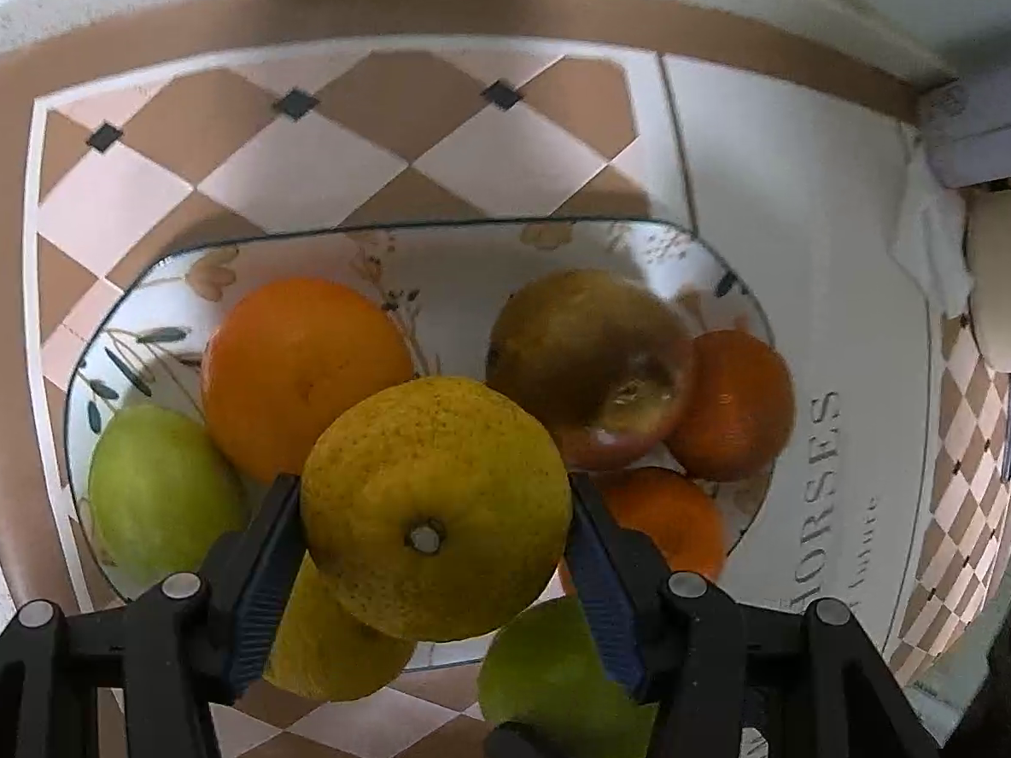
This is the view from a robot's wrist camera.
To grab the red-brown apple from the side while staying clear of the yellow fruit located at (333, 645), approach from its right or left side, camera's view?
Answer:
right
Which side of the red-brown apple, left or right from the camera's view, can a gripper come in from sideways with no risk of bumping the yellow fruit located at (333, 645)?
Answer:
right
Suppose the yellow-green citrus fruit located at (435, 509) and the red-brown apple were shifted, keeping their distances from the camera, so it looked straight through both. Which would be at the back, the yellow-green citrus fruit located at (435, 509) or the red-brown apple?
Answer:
the red-brown apple
